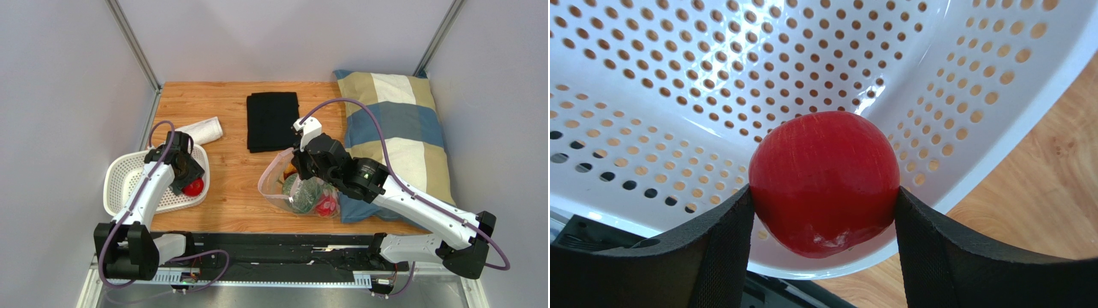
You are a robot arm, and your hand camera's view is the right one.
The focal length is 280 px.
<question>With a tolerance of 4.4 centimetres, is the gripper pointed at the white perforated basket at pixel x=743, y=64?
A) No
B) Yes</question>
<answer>A) No</answer>
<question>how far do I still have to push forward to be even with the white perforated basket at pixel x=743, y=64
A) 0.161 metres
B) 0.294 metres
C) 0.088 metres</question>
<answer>C) 0.088 metres</answer>
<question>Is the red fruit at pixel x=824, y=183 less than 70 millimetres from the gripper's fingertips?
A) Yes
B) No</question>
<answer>A) Yes</answer>
